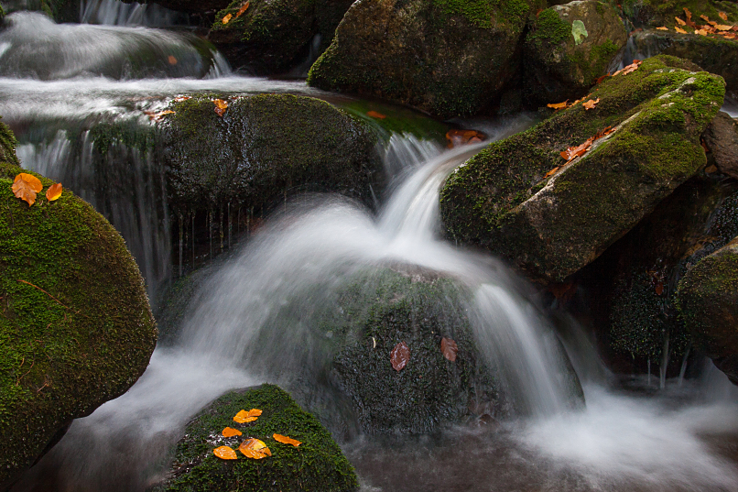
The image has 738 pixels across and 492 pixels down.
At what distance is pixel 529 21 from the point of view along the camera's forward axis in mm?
5949

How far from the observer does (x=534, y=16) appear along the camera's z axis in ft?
19.5

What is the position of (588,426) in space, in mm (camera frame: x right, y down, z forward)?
(1403, 1151, 4143)

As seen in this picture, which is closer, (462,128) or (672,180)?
(672,180)

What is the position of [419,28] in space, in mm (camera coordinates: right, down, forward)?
(470, -2005, 5891)

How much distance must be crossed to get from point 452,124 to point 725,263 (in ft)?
10.2

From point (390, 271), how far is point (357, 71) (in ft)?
9.06

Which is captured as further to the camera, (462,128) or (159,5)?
(159,5)

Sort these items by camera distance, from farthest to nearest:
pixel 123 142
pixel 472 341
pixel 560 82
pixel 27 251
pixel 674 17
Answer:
pixel 674 17, pixel 560 82, pixel 123 142, pixel 472 341, pixel 27 251

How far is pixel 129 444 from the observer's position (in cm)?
359

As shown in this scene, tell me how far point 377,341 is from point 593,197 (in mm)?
1678

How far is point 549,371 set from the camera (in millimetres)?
4359

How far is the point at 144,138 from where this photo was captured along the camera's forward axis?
16.0ft

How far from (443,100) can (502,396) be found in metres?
3.10

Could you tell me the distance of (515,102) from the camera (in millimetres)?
6344

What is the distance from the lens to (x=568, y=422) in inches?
164

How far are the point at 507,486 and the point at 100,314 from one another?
7.35ft

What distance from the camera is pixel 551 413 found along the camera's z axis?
13.8ft

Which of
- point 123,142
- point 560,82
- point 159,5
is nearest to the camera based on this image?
point 123,142

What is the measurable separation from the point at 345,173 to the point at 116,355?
9.66ft

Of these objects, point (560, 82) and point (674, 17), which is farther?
point (674, 17)

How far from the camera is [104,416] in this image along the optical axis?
3833 millimetres

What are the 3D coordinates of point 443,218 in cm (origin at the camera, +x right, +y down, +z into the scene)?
(57, -21, 490)
